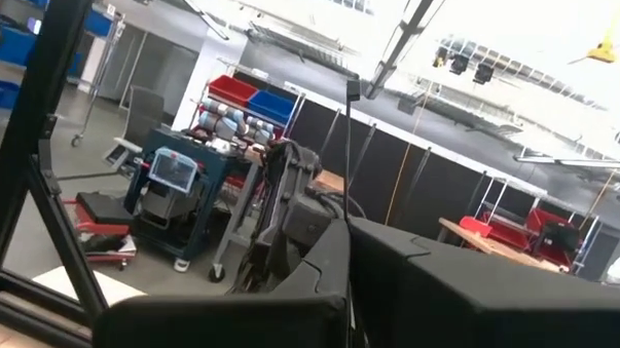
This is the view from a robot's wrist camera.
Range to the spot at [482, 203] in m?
Estimated at 4.29 m.
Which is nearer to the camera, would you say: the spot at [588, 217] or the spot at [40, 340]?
The spot at [40, 340] is in front.
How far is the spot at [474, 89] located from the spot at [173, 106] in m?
They're about 4.04 m apart.
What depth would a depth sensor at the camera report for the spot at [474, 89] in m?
Approximately 4.14 m.
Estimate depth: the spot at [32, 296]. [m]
I'd estimate 0.50 m.
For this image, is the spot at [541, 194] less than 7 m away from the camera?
Yes
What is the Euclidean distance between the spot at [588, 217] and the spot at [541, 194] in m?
roughly 0.59 m
